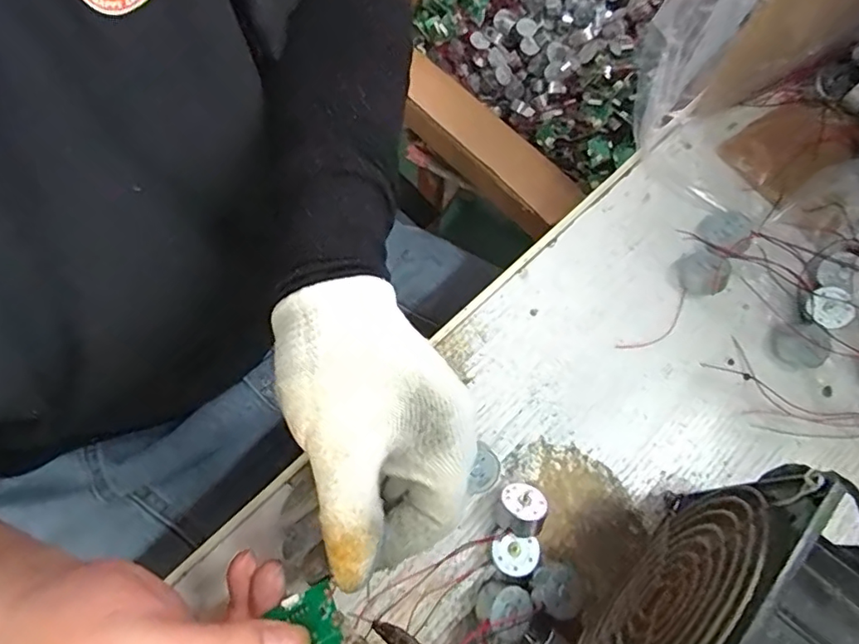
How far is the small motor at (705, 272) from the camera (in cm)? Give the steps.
Endpoints: (672, 268), (731, 268)
Physical size: about 3.4 cm
Size in the image = 731 - 672 = 59 px
Focal length: about 540 px
Distance from the camera = focal length * physical size / size in the image = 540 * 3.4 / 59 = 31.1 cm
